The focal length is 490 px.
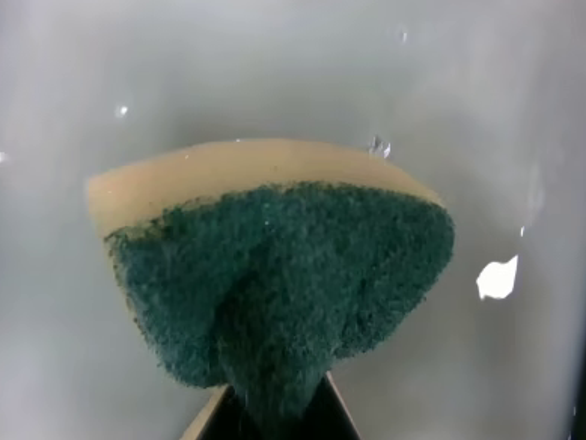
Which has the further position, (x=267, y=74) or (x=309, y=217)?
(x=267, y=74)

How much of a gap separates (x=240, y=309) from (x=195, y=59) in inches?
2.22

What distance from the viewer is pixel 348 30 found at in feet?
0.36

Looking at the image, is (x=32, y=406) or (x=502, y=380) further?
(x=502, y=380)

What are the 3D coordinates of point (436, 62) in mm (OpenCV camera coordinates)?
(34, -37, 117)

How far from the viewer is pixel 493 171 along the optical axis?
4.91 inches

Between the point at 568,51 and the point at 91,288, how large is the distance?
129 mm

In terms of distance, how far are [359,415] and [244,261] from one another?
0.07 m

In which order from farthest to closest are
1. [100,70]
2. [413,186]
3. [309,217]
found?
[413,186] > [100,70] > [309,217]

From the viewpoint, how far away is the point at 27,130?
0.10 metres

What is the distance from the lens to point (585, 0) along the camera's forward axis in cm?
12.5

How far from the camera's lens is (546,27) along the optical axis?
12.3cm

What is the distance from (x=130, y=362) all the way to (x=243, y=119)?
0.195 ft

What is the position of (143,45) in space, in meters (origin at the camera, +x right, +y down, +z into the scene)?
(-0.031, -0.036, 0.099)

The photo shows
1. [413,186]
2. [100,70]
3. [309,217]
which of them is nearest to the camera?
[309,217]

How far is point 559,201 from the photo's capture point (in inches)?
5.15

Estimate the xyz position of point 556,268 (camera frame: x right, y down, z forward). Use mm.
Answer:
(71, 13, 133)

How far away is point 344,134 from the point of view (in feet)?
0.37

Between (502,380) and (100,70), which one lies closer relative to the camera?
(100,70)

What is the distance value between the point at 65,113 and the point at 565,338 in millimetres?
139

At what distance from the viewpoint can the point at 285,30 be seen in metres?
0.11

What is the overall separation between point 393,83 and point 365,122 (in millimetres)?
11

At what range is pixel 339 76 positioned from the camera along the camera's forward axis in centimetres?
11.1
